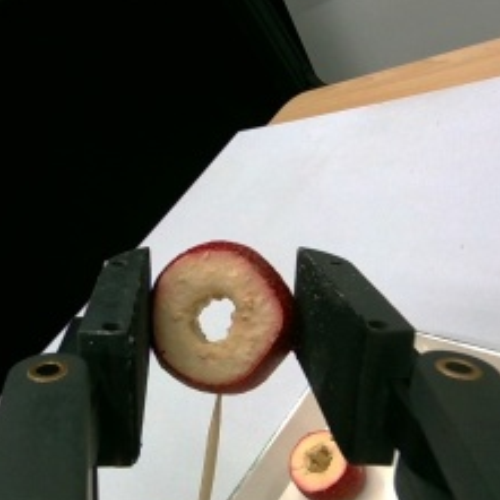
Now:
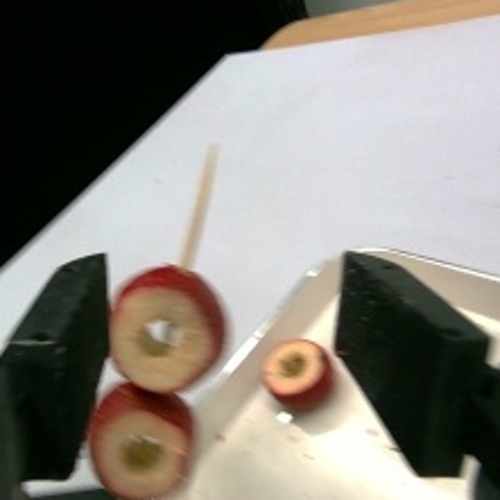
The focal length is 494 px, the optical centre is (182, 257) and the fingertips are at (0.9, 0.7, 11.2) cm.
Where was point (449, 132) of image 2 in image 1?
[456, 199]
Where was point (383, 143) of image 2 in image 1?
[393, 214]
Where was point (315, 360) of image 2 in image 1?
[339, 453]
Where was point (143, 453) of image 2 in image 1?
out of view
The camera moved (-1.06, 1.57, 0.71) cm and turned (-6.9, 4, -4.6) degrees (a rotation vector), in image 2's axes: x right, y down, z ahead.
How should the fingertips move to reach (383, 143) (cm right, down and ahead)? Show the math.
In image 1: (393, 214)
Lens distortion: small
Corrected for the turn = (393, 214) rotated by (6.9, -4, 4.6) degrees = (361, 171)
Parallax in y = 171 - 143 = 28 px
Pixels from centre = 171 - 257 = -86 px
Depth = (focal length × move down - pixels from centre × move ahead) / parallax = (494 × 1.57 - (-86) × 0.71) / 28 = (775.58 - (-61.06)) / 28 = 836.64 / 28 = 29.9 cm
Right of the camera = (x - centre x) × depth / focal length = (383 - 182) × 29.9 / 494 = 12.2 cm
Down from the camera = (y - centre y) × depth / focal length = (143 - 257) × 29.9 / 494 = -6.9 cm
Offset = (right, down, depth) - fingertips = (12.2, -6.9, 29.9) - (0.9, 0.7, 11.2) = (11.3, -7.6, 18.7) cm
Between the fingers? no
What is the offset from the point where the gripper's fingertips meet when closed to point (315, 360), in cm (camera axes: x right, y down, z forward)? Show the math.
In image 1: (339, 453)
Lens distortion: small
Corrected for the turn = (339, 453) rotated by (6.9, -4, 4.6) degrees = (284, 394)
Parallax in y = 394 - 360 = 34 px
Pixels from centre = 394 - 257 = 137 px
Depth = (focal length × move down - pixels from centre × move ahead) / parallax = (494 × 1.57 - 137 × 0.71) / 34 = (775.58 - 97.27) / 34 = 678.31 / 34 = 20.0 cm
Right of the camera = (x - centre x) × depth / focal length = (315 - 182) × 20.0 / 494 = 5.4 cm
Down from the camera = (y - centre y) × depth / focal length = (360 - 257) × 20.0 / 494 = 4.2 cm
Offset = (right, down, depth) - fingertips = (5.4, 4.2, 20.0) - (0.9, 0.7, 11.2) = (4.5, 3.5, 8.8) cm
Between the fingers? no
